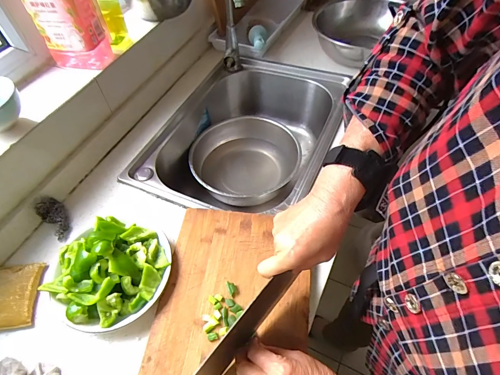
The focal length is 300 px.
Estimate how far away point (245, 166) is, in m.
0.757
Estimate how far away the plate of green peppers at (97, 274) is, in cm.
46.6
